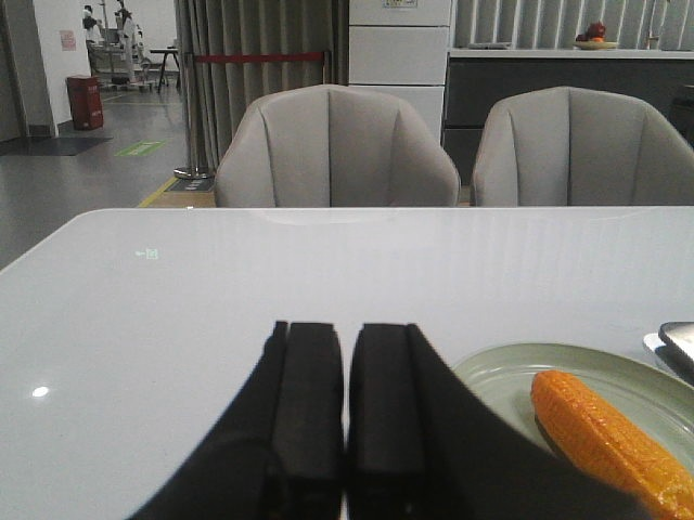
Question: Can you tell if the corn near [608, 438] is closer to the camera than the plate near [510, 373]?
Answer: Yes.

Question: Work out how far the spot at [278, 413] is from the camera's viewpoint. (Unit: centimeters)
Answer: Approximately 8.2 centimeters.

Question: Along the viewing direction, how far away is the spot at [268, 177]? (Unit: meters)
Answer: Approximately 1.085 meters.

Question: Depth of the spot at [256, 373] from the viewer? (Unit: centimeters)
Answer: Approximately 9.2 centimeters.

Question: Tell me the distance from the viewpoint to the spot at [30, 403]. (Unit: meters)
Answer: Approximately 0.415 meters.

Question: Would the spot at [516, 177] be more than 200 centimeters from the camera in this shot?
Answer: No.

